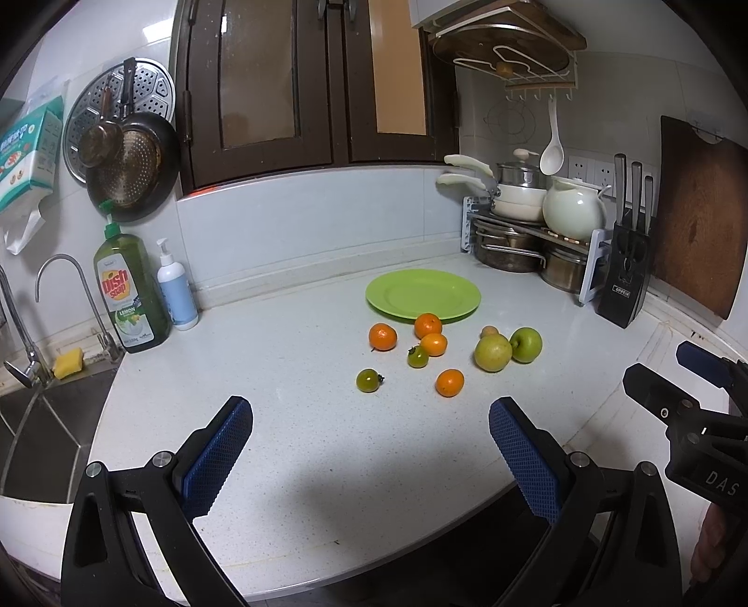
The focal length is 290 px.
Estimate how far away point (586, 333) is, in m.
0.415
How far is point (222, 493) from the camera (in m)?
0.216
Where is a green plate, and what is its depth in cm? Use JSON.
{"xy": [403, 293], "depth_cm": 56.6}
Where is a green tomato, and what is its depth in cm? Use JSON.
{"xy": [370, 380], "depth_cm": 33.3}
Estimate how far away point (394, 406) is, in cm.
32.0
